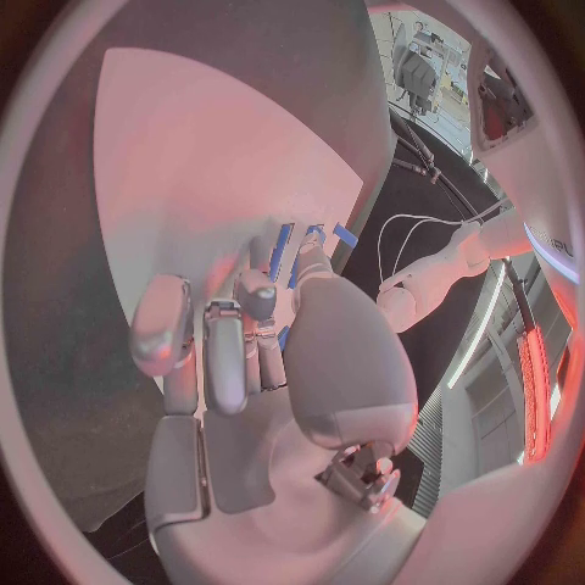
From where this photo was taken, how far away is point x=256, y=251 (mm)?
132 mm
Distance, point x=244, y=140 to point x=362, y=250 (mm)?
784 mm
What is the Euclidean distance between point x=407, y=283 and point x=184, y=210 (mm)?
409 mm
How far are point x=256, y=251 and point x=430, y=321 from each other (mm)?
1100 mm
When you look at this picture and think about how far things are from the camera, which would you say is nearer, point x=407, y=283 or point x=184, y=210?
point x=184, y=210
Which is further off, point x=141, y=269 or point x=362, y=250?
point x=362, y=250
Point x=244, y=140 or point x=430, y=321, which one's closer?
point x=244, y=140
